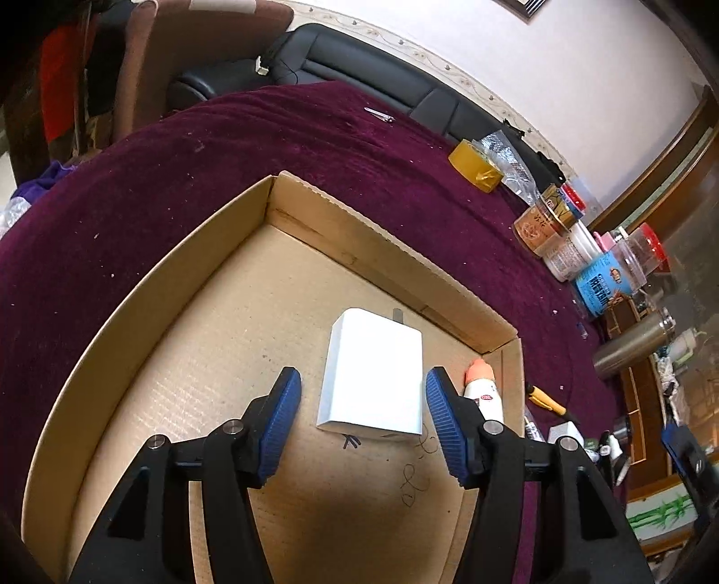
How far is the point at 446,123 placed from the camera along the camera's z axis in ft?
3.571

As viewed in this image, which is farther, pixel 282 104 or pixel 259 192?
pixel 282 104

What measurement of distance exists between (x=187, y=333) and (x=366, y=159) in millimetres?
267

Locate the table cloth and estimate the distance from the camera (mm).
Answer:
(179, 157), 159 mm

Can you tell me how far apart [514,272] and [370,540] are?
341 mm

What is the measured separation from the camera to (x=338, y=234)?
6.54 inches

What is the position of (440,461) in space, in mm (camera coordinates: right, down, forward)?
(47, 93, 138)

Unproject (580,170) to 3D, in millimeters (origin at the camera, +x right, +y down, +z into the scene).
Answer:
(1400, -844, 1178)

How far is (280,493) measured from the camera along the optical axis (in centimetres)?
9.5

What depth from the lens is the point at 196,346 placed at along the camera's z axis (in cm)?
11.2

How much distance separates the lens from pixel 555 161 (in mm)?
1212

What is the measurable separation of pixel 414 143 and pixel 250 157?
1.067ft

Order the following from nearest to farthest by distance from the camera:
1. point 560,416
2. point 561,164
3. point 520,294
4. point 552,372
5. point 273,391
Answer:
point 273,391 < point 560,416 < point 552,372 < point 520,294 < point 561,164

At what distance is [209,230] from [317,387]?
0.302 ft

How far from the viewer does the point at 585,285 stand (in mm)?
394

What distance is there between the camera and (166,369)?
0.325 feet

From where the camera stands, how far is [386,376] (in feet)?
0.398

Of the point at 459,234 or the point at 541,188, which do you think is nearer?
the point at 459,234
